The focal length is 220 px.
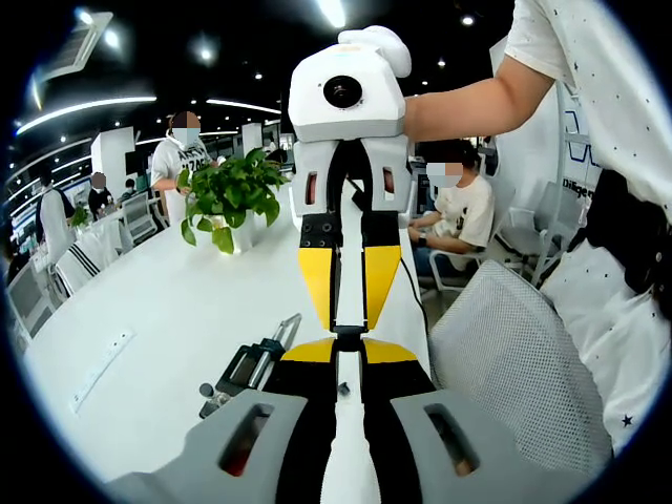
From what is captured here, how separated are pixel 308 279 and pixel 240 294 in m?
0.399

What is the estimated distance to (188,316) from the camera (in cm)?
37.1

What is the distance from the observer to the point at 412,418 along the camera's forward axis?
0.045 metres

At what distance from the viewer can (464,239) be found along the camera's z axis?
899 millimetres

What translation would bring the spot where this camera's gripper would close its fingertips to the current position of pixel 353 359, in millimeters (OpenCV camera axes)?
(11, 112, 183)

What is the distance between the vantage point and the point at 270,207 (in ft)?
2.071

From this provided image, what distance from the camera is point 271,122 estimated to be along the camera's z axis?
4.753 metres

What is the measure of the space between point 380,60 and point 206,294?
544 millimetres

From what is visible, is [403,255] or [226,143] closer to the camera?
[403,255]

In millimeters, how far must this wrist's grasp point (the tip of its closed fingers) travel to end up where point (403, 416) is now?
71

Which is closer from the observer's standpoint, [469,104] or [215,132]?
[469,104]

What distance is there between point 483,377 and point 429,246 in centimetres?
87.1

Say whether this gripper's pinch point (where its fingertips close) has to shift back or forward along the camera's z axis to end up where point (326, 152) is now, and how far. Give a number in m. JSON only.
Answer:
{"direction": "forward", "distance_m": 0.034}

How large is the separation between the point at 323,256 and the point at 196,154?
1.737 meters

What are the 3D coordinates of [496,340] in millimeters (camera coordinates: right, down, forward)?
(185, 117, 204)

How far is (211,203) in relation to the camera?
536 mm

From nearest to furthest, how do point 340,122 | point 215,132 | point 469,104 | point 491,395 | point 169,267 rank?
1. point 340,122
2. point 491,395
3. point 469,104
4. point 169,267
5. point 215,132

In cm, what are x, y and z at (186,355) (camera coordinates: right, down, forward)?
(-27.6, 19.4, 27.9)

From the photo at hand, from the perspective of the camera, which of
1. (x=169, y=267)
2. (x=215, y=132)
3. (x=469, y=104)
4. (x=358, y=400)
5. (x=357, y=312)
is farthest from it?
(x=215, y=132)

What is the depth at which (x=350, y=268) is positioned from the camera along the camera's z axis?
543mm

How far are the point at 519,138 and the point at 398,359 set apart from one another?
2.703 metres

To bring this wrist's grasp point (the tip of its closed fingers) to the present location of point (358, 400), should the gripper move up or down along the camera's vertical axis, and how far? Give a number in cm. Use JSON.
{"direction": "down", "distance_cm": 14.2}

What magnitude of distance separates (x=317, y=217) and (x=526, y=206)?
2387 millimetres

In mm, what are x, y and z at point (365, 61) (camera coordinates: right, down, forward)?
(13, -106, 95)

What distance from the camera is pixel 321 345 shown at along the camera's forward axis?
0.316ft

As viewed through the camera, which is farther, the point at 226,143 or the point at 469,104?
the point at 226,143

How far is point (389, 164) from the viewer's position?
14.0 centimetres
